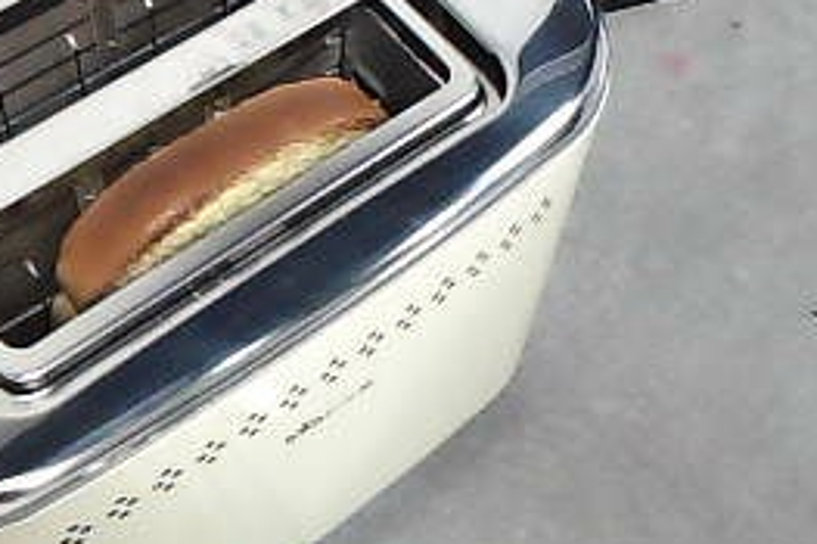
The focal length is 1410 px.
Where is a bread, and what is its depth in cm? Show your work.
Location: (284, 129)
Opposite edges: (56, 271), (354, 85)
Span in pixels = √((354 - 56)² + (271 - 85)²) = 351 px
True span ≈ 9.5 cm
Depth = focal length · true span / span in pixels = 1410 · 9.5 / 351 = 38.2 cm
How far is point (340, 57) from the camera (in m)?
0.396
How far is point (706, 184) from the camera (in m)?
0.593
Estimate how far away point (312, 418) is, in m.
0.392
